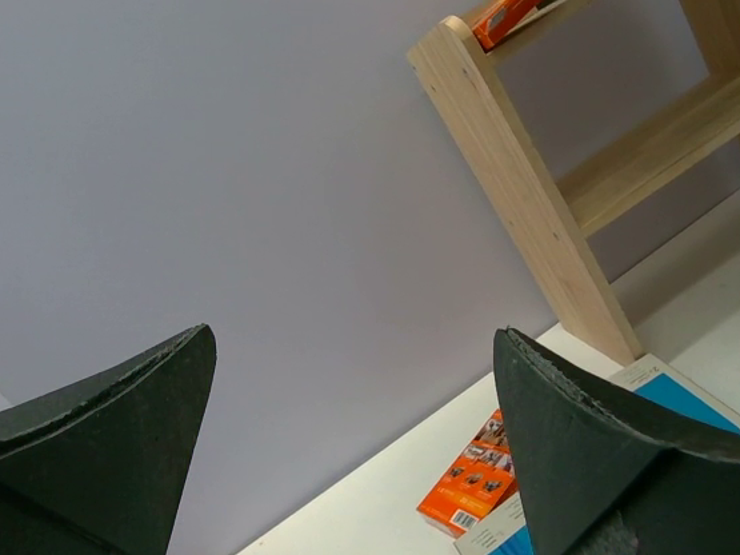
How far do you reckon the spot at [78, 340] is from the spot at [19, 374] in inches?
3.5 in

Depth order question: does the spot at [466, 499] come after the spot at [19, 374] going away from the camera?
no

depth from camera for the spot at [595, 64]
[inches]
30.0 in

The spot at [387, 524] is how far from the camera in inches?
26.7 in

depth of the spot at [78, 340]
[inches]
27.8 in

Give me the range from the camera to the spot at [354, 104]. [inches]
28.0 in

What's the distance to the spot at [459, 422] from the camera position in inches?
30.5 in

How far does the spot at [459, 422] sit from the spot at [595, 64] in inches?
22.2 in

